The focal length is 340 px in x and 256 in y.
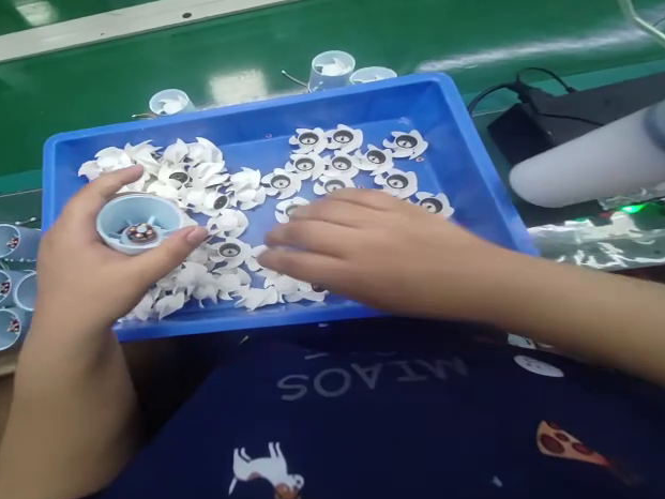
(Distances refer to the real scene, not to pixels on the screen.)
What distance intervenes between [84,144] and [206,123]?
14.8 centimetres

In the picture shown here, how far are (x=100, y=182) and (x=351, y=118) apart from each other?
0.33 meters

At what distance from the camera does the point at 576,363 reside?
257mm

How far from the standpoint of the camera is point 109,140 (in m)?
0.33

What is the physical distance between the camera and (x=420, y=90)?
36.0 centimetres

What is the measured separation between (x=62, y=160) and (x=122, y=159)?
0.08m

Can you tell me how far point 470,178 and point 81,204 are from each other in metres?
0.34

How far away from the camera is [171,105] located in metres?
0.37

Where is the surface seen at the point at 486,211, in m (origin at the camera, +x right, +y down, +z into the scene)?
(0.137, -0.049, 0.355)

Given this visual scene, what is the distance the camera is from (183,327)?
0.30m

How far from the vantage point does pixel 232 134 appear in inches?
14.73

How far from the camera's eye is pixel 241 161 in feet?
1.29

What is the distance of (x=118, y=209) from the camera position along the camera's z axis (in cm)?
19.5

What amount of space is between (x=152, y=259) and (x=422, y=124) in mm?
357

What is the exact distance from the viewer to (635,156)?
0.23 meters

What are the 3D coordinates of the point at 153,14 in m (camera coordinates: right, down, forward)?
(-0.277, -0.497, 0.422)

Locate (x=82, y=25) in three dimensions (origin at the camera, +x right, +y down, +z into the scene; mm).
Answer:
(-400, -483, 409)

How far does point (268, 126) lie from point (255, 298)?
26.4 centimetres
